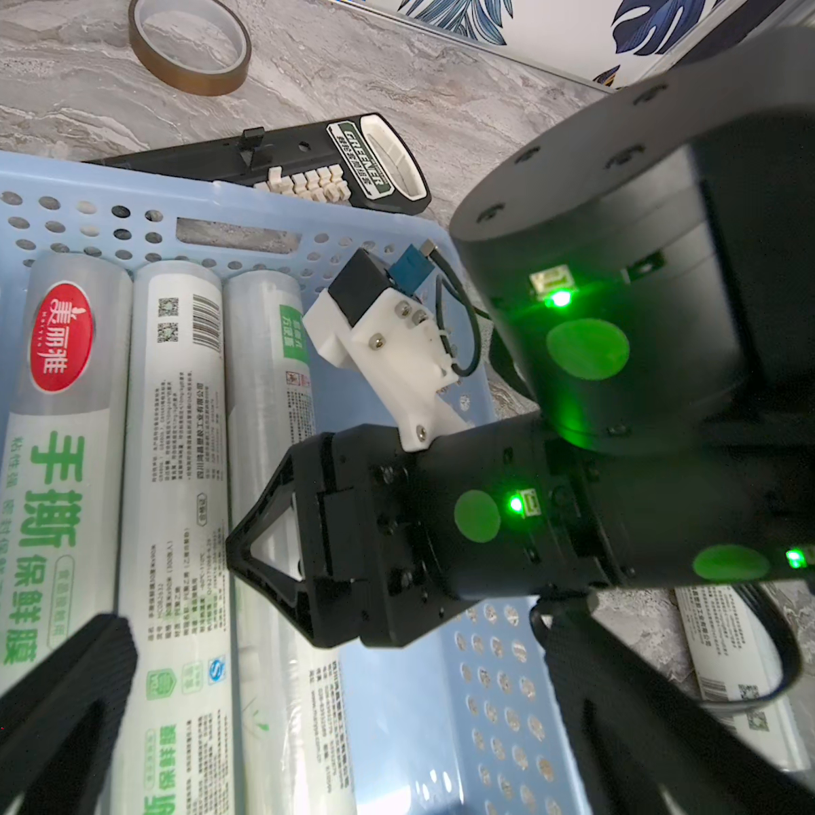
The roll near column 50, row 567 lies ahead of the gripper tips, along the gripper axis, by 0.08 m.
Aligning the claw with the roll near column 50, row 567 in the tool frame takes 0.12 m left and 0.06 m down.
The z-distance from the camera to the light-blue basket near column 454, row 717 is 0.26 m.
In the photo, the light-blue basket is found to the right of the gripper.
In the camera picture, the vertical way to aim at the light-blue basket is down.
